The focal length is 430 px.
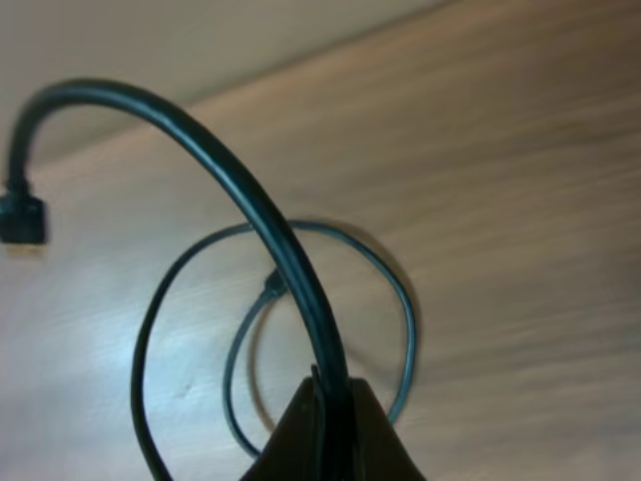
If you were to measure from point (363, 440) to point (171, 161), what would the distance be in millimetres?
308

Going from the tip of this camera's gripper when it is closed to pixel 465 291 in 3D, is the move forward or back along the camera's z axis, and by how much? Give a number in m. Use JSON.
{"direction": "forward", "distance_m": 0.164}

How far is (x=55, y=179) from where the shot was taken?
36.4 centimetres

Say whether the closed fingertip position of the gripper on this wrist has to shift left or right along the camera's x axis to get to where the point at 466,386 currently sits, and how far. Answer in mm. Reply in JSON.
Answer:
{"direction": "right", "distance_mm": 82}

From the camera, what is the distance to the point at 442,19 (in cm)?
28.9

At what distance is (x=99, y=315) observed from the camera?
0.33 m

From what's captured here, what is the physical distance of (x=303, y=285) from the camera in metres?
0.08

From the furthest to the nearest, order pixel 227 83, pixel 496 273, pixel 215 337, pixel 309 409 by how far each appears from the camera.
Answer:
pixel 227 83 > pixel 215 337 > pixel 496 273 > pixel 309 409

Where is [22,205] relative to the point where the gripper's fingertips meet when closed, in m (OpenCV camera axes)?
(-0.088, -0.045, 0.031)

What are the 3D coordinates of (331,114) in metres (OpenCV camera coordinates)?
(0.008, -0.088, 0.301)

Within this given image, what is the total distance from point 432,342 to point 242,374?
4.98 inches

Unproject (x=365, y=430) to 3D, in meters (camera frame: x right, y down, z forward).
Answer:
(0.007, 0.030, 0.067)

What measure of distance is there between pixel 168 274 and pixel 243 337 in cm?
7.5

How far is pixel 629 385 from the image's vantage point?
0.23m

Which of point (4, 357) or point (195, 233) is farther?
point (4, 357)

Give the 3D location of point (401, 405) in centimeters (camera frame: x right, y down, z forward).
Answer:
(4.9, 9.9, 25.9)

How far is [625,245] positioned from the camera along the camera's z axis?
237mm

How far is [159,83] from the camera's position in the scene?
0.31 meters

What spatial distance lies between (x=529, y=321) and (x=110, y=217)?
1.008ft

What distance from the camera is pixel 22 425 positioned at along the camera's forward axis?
0.34 meters

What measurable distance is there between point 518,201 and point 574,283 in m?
0.06

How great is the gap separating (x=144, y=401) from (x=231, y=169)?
285mm

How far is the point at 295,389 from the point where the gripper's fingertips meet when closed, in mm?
195

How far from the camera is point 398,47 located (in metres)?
0.29

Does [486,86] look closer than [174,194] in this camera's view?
Yes

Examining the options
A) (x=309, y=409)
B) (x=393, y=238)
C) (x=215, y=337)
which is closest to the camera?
(x=309, y=409)

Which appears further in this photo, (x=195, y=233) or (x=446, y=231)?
(x=195, y=233)
